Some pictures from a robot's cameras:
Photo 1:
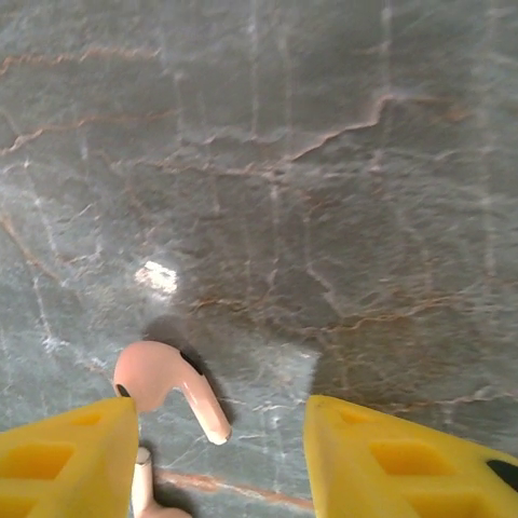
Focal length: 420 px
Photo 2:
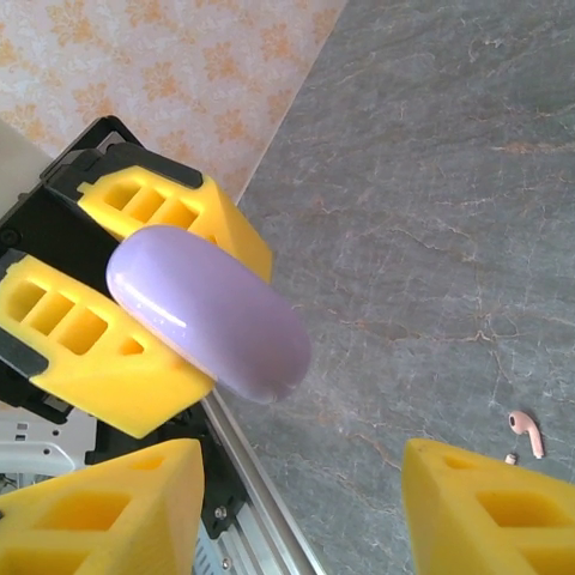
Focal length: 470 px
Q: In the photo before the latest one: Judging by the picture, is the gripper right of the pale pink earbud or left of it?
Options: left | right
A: right
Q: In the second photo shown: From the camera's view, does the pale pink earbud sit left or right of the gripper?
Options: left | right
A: right
